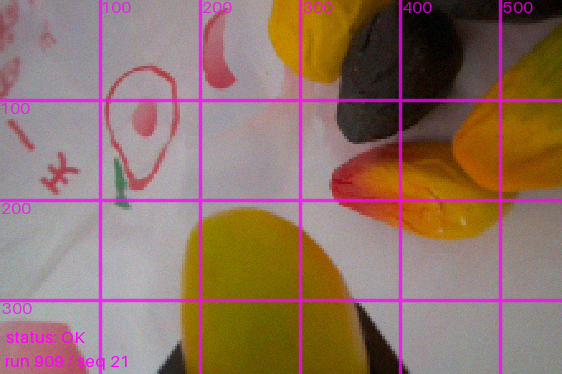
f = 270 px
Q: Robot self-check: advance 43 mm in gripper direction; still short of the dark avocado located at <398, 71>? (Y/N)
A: Y
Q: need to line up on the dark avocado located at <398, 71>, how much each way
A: right: 55 mm, then up: 68 mm
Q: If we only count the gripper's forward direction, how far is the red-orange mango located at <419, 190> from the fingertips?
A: around 45 mm
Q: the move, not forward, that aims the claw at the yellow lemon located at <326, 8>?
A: right: 26 mm, then up: 93 mm
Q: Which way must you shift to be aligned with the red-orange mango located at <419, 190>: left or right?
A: right
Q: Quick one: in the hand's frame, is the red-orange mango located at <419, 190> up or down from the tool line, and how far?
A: up: 21 mm
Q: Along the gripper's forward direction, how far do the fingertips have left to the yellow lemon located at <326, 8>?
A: around 101 mm
